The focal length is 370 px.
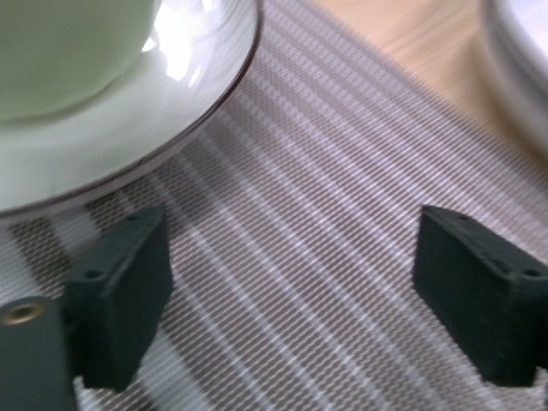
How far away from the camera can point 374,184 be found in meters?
0.143

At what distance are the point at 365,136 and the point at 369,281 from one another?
0.063 m

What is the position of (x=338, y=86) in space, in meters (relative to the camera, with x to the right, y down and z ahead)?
(0.029, -0.054, 0.169)

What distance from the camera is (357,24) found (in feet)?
0.642

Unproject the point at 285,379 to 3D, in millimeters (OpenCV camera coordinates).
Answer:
(3, 49, 104)

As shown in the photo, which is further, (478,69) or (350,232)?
(478,69)

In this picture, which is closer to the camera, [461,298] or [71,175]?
[461,298]

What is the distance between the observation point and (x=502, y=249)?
0.243 ft

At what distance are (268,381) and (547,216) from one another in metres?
0.123

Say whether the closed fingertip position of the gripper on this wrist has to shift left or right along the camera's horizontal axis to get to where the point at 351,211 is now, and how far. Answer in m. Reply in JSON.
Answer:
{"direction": "right", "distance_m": 0.023}

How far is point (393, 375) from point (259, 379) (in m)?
0.039

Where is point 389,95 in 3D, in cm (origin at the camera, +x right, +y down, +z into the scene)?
(5.2, -5.0, 17.0)

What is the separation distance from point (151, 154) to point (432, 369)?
10.1 centimetres

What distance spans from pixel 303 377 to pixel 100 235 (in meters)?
0.077

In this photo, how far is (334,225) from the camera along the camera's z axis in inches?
5.19

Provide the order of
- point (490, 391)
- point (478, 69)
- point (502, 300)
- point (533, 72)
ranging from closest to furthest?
point (502, 300), point (490, 391), point (533, 72), point (478, 69)

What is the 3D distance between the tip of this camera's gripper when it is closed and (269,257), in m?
0.014

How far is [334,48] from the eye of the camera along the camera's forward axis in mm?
183

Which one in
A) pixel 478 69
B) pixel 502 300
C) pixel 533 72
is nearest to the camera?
pixel 502 300

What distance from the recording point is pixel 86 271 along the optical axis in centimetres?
6.4

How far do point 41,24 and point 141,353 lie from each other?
0.079 meters

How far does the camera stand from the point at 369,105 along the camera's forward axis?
0.165 m

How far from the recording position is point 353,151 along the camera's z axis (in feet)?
0.494

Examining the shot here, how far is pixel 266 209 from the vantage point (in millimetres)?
131

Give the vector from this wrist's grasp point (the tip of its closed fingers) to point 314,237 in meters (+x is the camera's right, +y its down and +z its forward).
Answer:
(0.009, 0.004, 0.015)

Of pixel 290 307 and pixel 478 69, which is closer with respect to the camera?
pixel 290 307

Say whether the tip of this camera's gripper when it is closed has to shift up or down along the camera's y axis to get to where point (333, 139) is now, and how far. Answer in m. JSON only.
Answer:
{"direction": "up", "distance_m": 0.034}
